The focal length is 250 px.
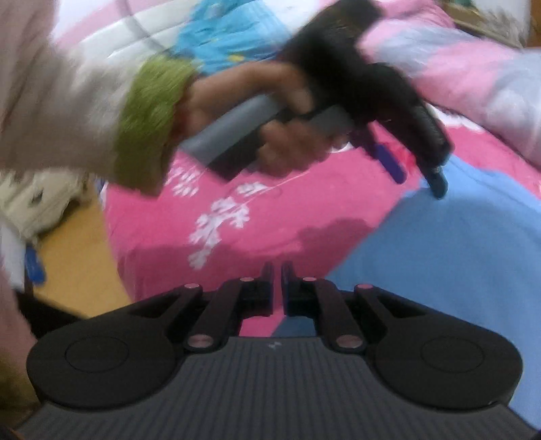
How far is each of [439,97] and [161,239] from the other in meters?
0.67

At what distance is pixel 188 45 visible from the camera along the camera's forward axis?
2.841 ft

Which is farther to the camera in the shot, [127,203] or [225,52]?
[225,52]

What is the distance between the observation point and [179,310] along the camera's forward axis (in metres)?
0.07

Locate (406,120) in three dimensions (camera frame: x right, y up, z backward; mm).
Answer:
(81, 58, -135)

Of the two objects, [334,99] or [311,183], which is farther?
[311,183]

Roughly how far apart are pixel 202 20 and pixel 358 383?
1366mm

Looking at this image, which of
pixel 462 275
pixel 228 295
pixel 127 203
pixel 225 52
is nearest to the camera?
pixel 228 295

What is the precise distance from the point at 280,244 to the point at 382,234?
0.576 ft

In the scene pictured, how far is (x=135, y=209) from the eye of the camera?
0.42 m

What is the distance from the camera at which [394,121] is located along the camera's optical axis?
142 millimetres

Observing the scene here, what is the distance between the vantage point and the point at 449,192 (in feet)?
0.61

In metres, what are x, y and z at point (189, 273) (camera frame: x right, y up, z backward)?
(-0.119, -0.082, -0.325)

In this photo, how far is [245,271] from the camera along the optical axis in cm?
31.6

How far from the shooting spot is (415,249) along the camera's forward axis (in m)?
0.16

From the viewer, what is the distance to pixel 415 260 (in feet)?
0.52

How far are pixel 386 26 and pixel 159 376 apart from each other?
88.8 centimetres

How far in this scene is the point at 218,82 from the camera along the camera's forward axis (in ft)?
0.51

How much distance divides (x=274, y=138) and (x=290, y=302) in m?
0.12

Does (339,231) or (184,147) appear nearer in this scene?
(184,147)

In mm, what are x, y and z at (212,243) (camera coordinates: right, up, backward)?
(-93, -44, -357)

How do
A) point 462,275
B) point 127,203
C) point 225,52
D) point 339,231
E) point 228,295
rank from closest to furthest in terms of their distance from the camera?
point 228,295
point 462,275
point 339,231
point 127,203
point 225,52

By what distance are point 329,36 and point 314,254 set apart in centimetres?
25.2
